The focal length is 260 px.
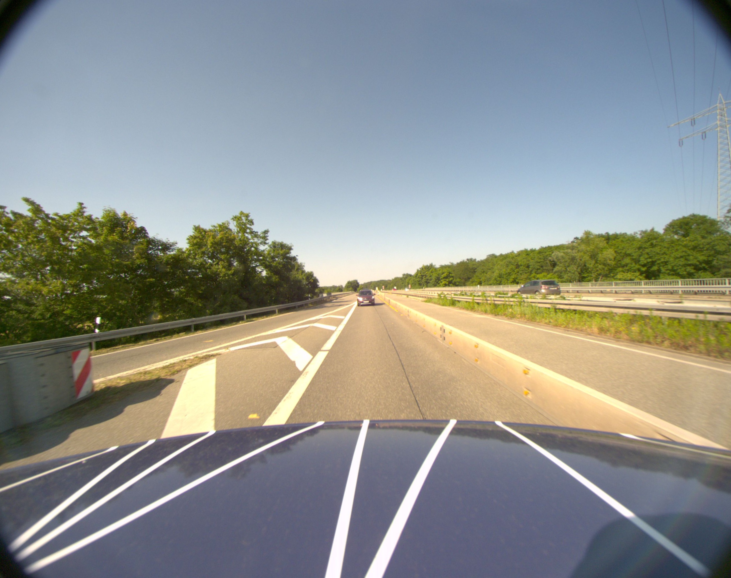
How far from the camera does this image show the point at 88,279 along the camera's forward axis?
11.9m

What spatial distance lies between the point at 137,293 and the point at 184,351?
11.6 metres

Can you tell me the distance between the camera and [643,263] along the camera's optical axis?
4641 cm

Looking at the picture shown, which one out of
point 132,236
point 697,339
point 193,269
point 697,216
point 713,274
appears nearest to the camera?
point 697,339

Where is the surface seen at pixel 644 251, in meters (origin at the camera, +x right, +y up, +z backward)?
(53.04, 7.78, -49.10)

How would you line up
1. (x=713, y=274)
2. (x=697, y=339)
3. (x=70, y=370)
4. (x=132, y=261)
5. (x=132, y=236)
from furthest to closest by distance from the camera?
(x=713, y=274), (x=132, y=236), (x=132, y=261), (x=697, y=339), (x=70, y=370)

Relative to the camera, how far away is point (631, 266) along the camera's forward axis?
159 feet

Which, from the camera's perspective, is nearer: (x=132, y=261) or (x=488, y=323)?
(x=488, y=323)

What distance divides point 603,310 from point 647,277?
63.5 m

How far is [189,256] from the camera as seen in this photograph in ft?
68.9

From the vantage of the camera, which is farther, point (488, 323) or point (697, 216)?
point (697, 216)

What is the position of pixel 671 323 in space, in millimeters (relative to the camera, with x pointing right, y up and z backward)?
(7344, -756, -6200)

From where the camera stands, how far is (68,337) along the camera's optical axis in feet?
35.6

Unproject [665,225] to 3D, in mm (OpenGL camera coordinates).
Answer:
(66204, 14722, -56843)

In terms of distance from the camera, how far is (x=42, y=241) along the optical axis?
12029mm

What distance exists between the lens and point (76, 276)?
1091 cm

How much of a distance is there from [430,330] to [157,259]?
17645 millimetres

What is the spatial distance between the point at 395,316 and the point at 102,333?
13902mm

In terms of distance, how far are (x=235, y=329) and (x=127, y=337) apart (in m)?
4.32

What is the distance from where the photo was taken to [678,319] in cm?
606

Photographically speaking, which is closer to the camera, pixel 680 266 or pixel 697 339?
pixel 697 339

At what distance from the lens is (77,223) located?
12187 millimetres

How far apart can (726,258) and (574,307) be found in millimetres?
55898
